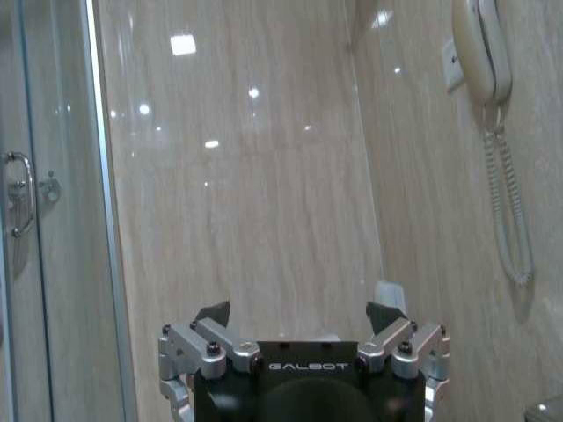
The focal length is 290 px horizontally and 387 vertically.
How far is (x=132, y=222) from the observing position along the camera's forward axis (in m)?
1.149

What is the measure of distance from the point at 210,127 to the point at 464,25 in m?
0.934

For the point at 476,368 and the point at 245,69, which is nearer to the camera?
the point at 476,368

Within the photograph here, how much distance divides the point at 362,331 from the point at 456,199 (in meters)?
0.632

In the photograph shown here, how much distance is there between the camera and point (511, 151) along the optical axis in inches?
24.24

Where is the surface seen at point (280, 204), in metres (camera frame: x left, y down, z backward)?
(0.020, -0.034, -1.242)

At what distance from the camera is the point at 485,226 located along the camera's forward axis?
27.65 inches

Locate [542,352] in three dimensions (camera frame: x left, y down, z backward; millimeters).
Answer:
(-539, 218, -595)

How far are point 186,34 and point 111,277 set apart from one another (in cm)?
81.4

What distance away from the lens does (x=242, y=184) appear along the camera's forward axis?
4.024 ft

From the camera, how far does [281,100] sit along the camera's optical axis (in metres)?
1.280

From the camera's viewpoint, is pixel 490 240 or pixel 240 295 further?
pixel 240 295

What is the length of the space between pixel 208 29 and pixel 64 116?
64.3cm

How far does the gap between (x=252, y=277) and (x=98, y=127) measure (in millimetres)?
758

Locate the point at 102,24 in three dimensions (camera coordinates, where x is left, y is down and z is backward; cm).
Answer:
(75.6, -59.2, -117.5)

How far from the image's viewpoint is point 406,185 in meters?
1.016

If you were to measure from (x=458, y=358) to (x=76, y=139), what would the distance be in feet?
4.863

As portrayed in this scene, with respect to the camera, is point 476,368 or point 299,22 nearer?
point 476,368

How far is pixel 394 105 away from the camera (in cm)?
104.0

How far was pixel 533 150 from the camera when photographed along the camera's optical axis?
1.880 ft

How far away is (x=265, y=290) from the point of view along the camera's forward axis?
1.199 m
